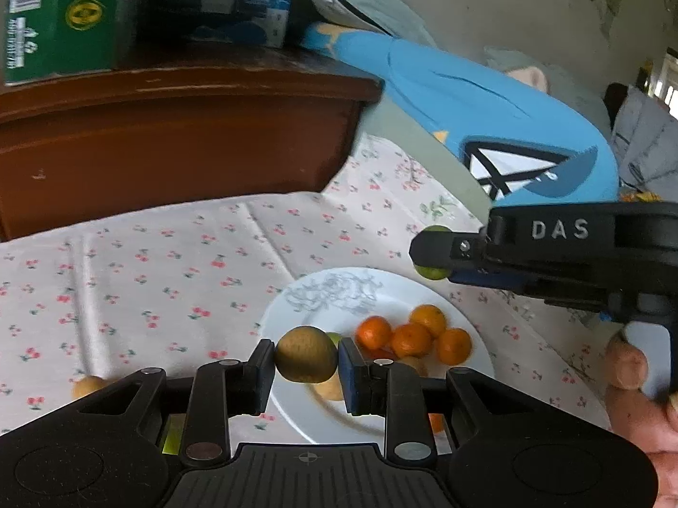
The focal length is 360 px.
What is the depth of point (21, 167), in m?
0.268
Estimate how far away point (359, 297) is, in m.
0.341
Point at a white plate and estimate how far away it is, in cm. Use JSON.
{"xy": [309, 293], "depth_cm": 32.6}
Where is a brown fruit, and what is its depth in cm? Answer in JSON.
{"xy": [307, 353], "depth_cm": 14.3}
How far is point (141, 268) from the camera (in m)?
0.317
